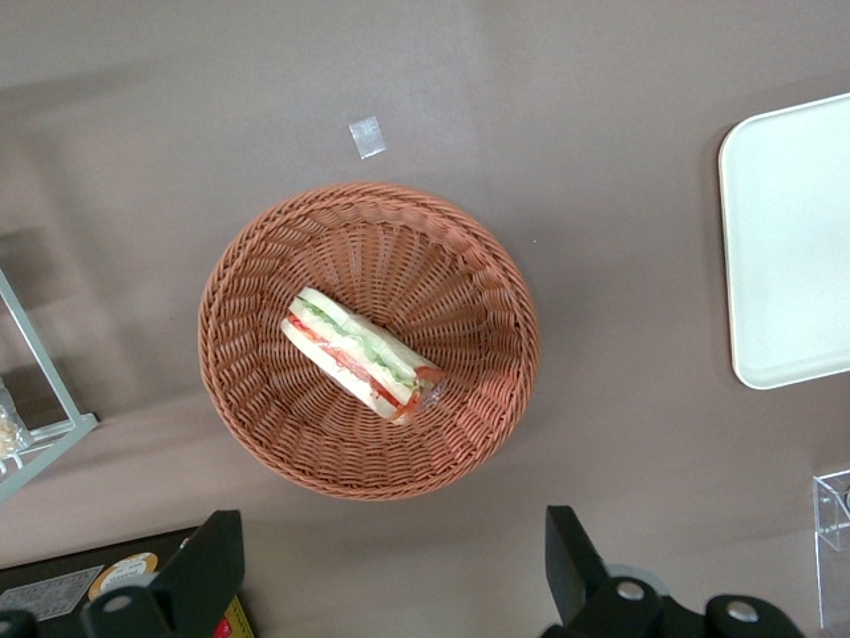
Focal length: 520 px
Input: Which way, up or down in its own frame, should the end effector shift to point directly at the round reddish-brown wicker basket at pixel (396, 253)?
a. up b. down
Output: a. up
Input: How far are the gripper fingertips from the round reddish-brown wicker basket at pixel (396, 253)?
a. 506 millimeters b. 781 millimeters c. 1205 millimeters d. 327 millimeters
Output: d. 327 millimeters
